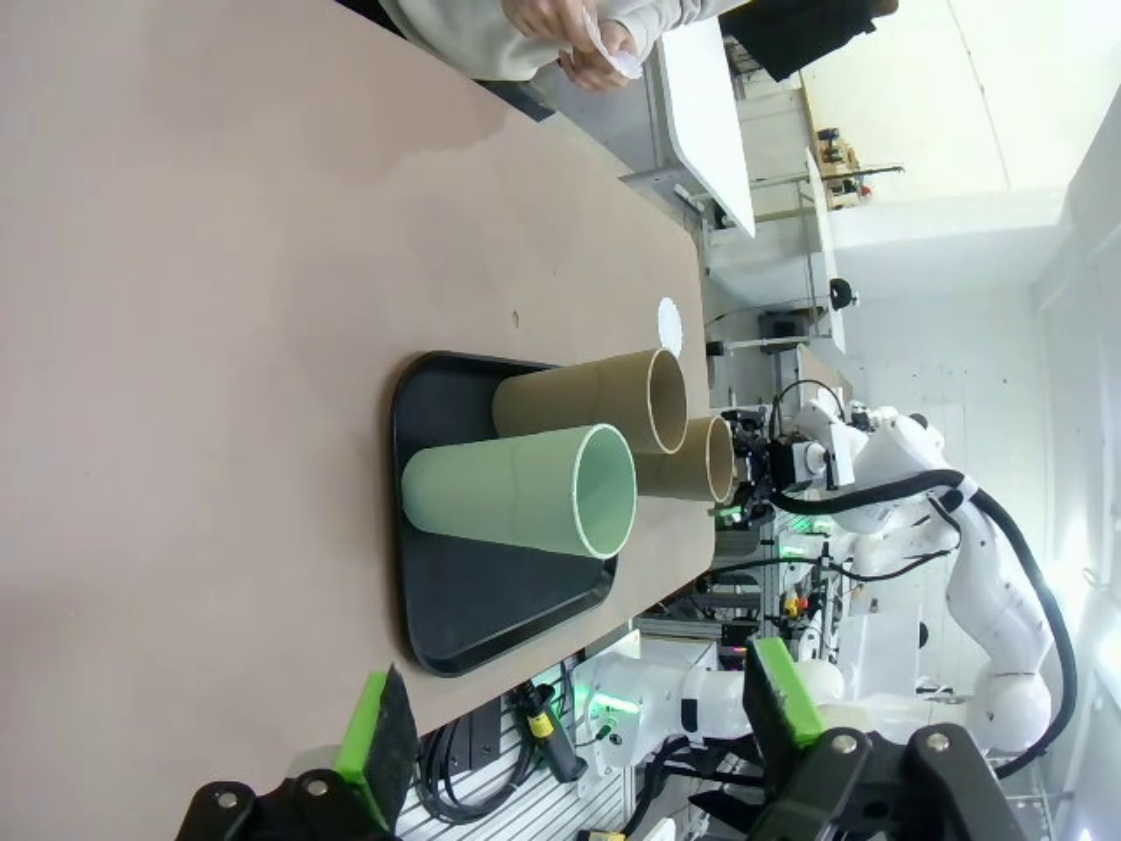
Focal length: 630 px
Query: How much jaw opening does the green cup require (centimeters)? Answer in JSON.
Result: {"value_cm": 7.3}
Query: How much distance separates the camera from the green cup (centimeters)? Answer in JSON.
Result: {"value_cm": 39.7}
Query: Estimate the physical length of the green cup from the picture. I need it in centimeters. Answer in JSON.
Result: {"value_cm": 17.2}
